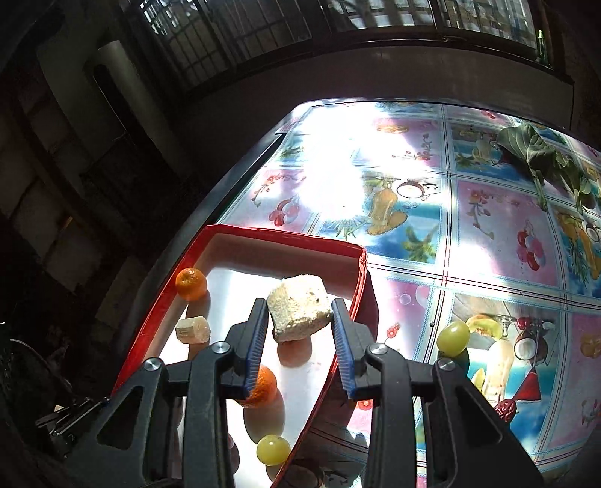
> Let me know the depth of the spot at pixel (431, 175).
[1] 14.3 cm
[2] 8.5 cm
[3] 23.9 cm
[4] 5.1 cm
[3] 23.9 cm
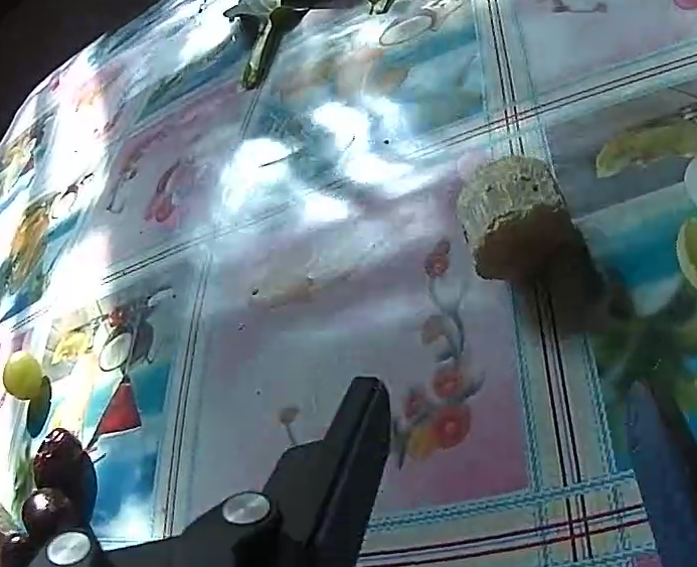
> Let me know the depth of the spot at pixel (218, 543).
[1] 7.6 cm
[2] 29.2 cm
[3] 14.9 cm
[1] 7.6 cm
